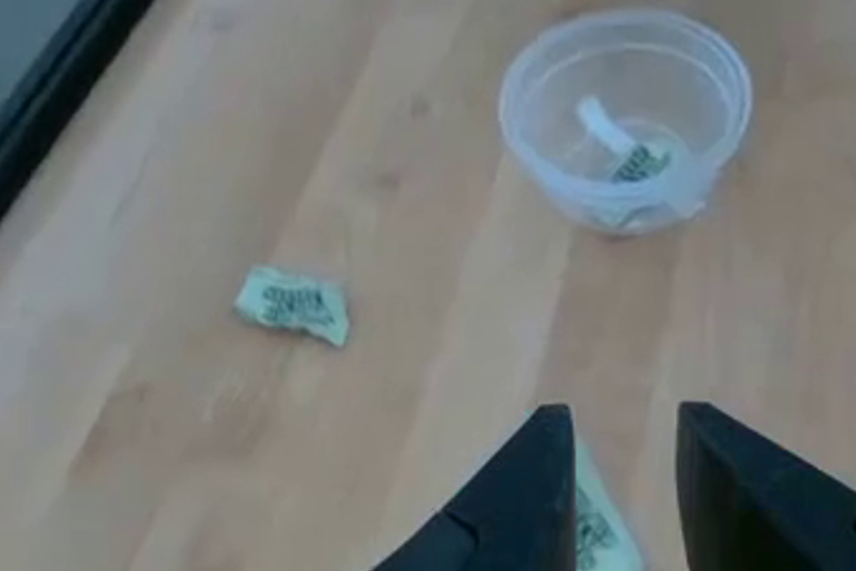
The gap between the jaw tips and the pale green sachet at x=286, y=301 is about 29 cm.
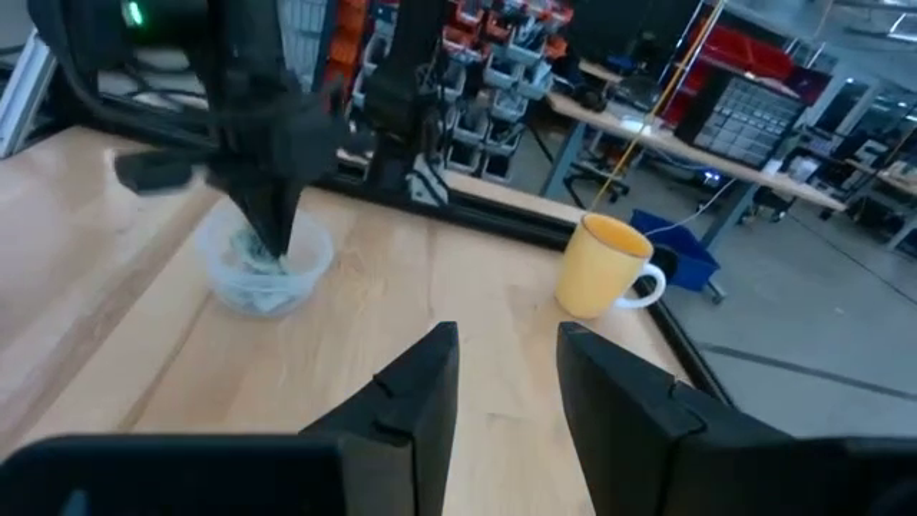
The gap between the jaw tips and the yellow mug at x=609, y=251 is about 39 cm.
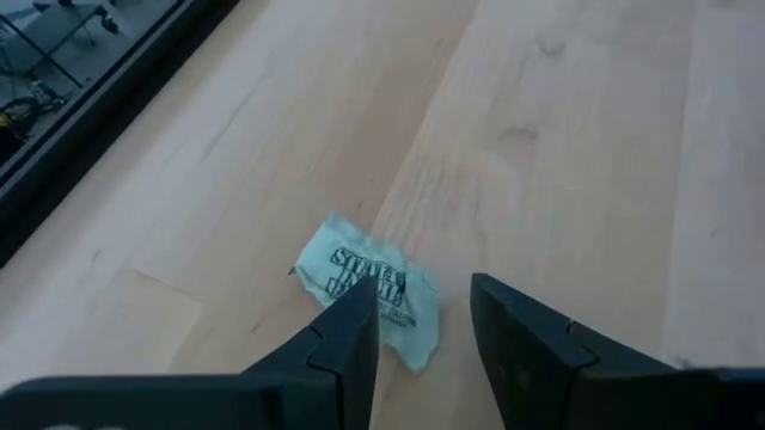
The gap between the jaw tips and the green packet at x=343, y=256 is about 3 cm.
